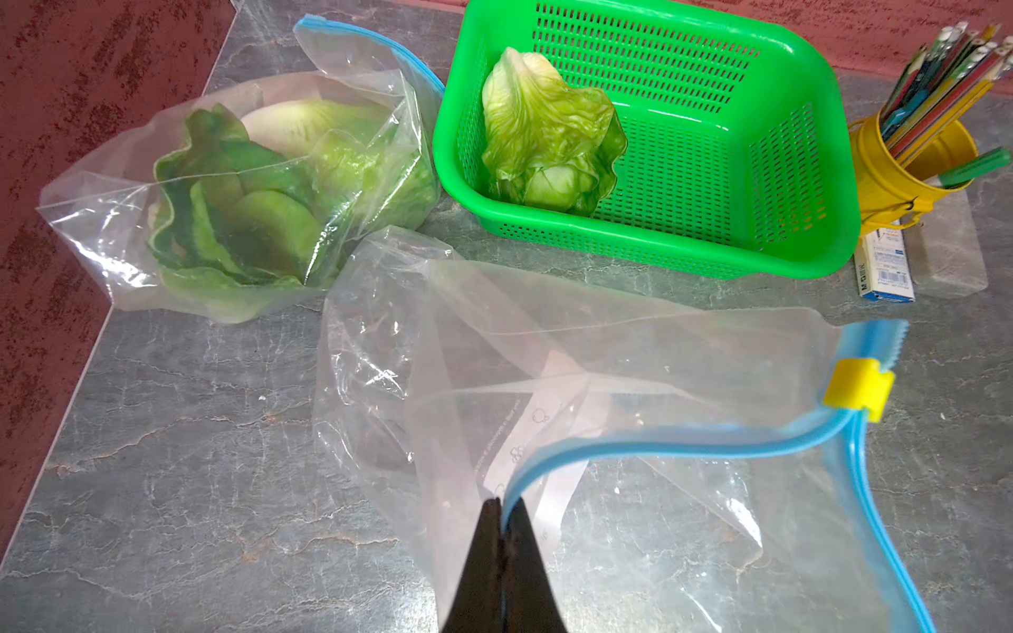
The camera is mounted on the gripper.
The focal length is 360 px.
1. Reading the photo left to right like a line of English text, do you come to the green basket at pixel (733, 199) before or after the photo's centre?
after
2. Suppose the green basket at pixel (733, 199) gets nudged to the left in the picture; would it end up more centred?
yes
